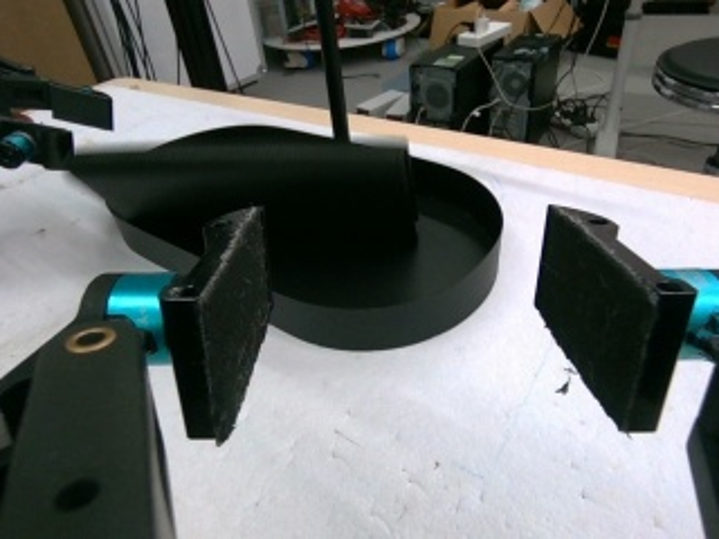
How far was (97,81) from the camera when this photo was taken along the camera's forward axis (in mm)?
1864

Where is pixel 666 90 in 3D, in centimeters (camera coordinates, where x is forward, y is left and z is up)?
(85.6, -54.7, 31.9)

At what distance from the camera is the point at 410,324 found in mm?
237

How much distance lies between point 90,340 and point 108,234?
0.329 m

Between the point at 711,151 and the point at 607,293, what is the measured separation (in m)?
1.934

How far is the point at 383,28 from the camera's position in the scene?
2.870 meters

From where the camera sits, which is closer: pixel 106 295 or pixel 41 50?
pixel 106 295

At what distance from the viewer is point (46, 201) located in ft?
1.366

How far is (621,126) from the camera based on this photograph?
1.809m

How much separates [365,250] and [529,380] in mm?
132

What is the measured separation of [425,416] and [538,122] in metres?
1.734

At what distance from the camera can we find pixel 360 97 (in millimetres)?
2381

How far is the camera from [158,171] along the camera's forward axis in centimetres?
28.2

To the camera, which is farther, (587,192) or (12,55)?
(12,55)

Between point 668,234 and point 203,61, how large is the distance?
1396 mm

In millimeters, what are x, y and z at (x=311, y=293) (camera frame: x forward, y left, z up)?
(287, 28, -14)

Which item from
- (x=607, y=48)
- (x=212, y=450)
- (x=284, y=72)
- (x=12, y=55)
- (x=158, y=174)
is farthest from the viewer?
(x=284, y=72)

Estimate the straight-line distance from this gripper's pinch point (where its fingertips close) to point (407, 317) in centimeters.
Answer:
12.3

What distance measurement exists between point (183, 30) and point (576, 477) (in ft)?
4.888

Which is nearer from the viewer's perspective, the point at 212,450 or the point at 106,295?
the point at 106,295

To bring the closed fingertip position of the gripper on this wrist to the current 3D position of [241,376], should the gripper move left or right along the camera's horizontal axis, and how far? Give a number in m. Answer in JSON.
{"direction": "left", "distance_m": 0.033}

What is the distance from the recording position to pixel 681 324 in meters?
0.073

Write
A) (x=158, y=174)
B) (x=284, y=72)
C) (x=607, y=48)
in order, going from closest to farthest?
(x=158, y=174), (x=607, y=48), (x=284, y=72)

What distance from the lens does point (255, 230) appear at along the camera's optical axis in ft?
0.343

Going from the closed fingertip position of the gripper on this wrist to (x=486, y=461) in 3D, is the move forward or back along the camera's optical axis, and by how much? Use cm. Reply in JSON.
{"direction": "forward", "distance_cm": 8.2}

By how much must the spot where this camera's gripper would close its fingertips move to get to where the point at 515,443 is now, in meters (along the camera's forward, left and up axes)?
(0.087, -0.054, -0.065)

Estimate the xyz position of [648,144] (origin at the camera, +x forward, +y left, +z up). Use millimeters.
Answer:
(1688, -1012, 437)
